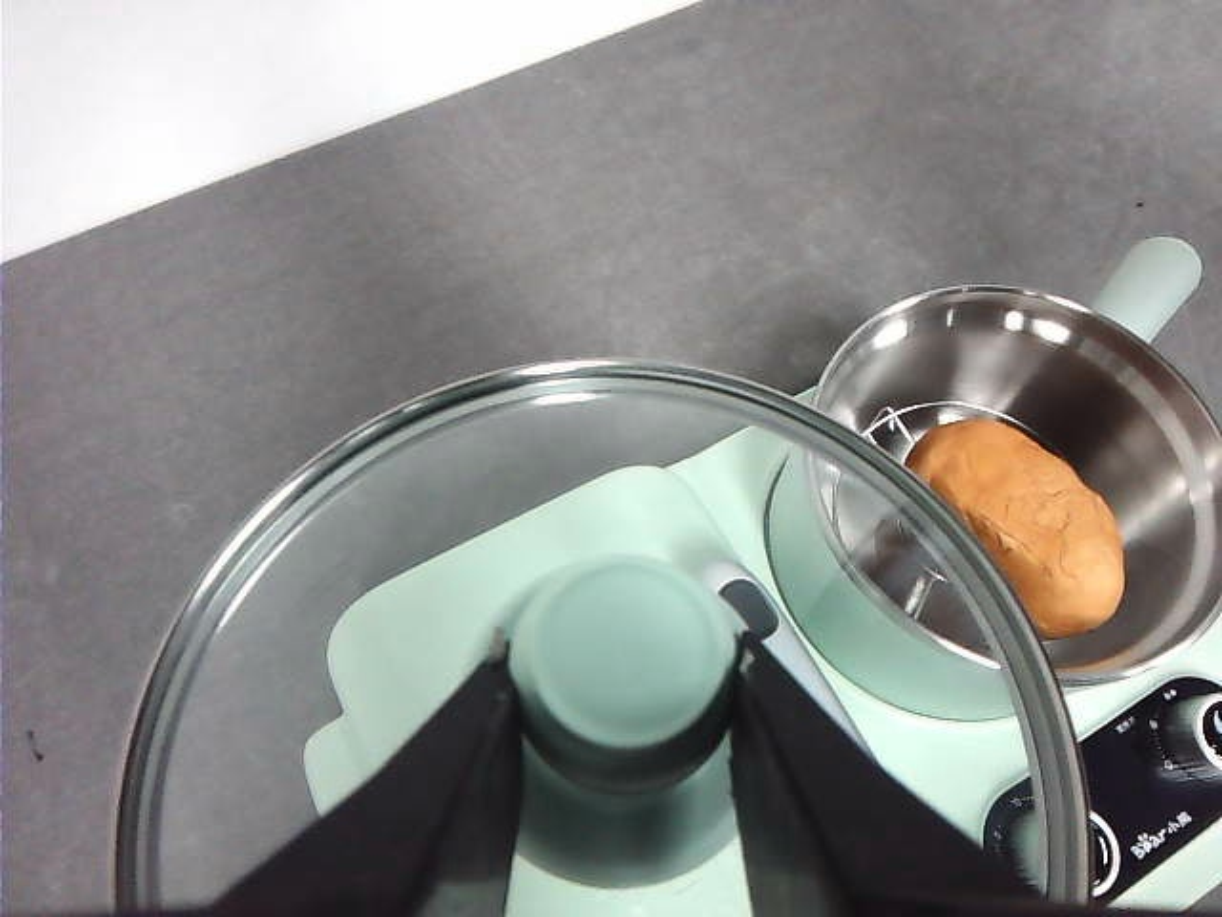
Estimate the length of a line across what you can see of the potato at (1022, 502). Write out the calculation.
True span ≈ 8.7 cm
Edges: (959, 422), (1111, 616)
Span in the image = √((1111 − 959)² + (616 − 422)²) = 246 px
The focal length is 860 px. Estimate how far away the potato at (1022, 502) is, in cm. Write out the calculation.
Distance = focal length × true span / span in the image = 860 × 8.7 / 246 = 30.4 cm
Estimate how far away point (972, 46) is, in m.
0.606
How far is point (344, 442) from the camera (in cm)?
16.6
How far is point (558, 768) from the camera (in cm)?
10.7
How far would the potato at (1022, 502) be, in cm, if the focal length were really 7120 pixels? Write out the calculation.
Distance = focal length × true span / span in the image = 7120 × 8.7 / 246 = 251.8 cm
